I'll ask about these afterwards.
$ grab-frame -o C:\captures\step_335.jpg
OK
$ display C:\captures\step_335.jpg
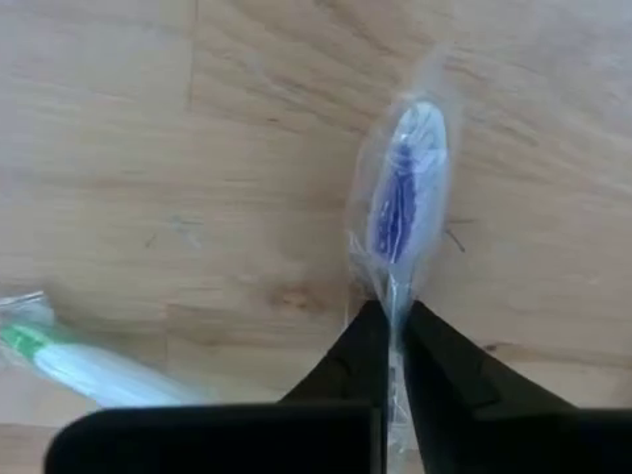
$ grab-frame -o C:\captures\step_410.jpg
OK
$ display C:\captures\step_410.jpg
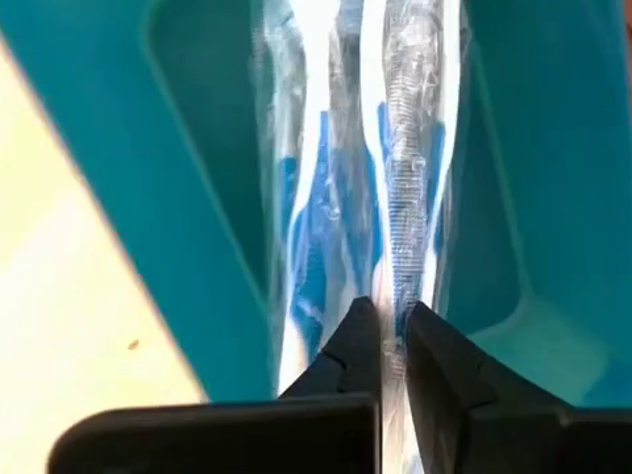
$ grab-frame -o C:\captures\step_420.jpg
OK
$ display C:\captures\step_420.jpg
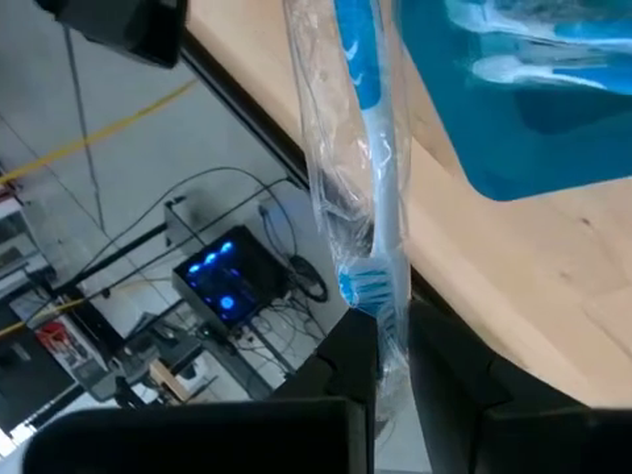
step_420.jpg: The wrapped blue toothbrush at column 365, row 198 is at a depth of ten centimetres.
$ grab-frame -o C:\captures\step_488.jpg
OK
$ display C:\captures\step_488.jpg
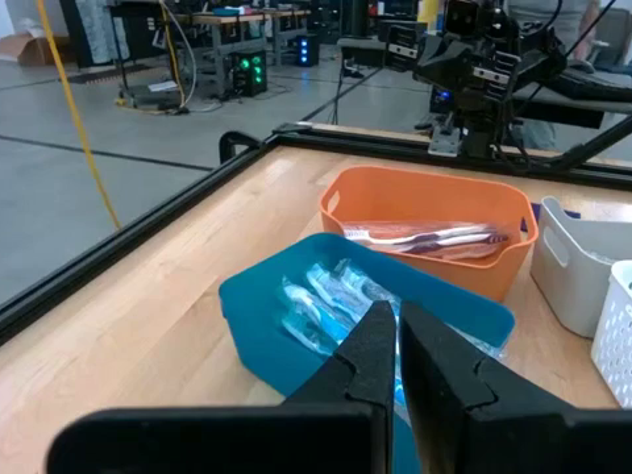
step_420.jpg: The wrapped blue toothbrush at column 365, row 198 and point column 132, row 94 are three hundred one centimetres apart.
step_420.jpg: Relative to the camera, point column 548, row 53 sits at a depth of nineteen centimetres.
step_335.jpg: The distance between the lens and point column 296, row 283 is nine centimetres.
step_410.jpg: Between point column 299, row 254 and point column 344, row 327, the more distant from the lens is point column 299, row 254.
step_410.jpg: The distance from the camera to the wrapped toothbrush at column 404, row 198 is ten centimetres.
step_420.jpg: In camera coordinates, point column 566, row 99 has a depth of twenty-four centimetres.
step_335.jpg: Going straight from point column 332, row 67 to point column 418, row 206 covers three centimetres.
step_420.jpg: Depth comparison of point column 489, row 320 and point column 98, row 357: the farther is point column 98, row 357.
